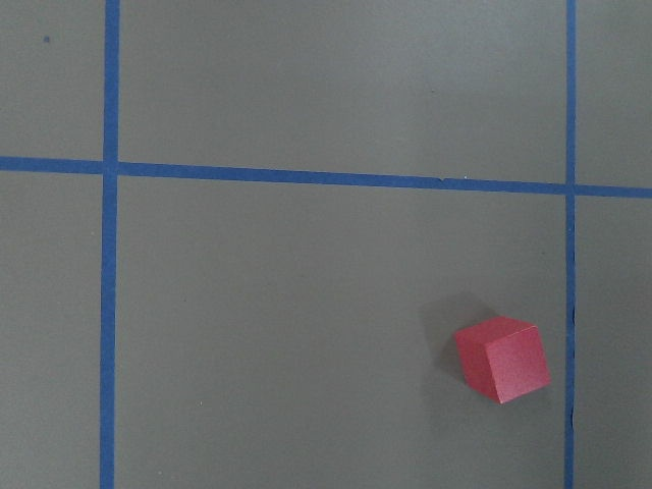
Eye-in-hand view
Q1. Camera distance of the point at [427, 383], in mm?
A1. 413 millimeters.

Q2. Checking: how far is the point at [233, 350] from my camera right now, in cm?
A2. 37.5 centimeters.

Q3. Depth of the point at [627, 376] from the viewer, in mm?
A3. 462 millimeters.

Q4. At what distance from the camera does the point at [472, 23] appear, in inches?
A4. 16.6 inches.

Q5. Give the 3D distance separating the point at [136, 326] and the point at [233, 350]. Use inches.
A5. 3.0 inches.

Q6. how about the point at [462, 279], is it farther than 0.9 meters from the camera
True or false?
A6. False.

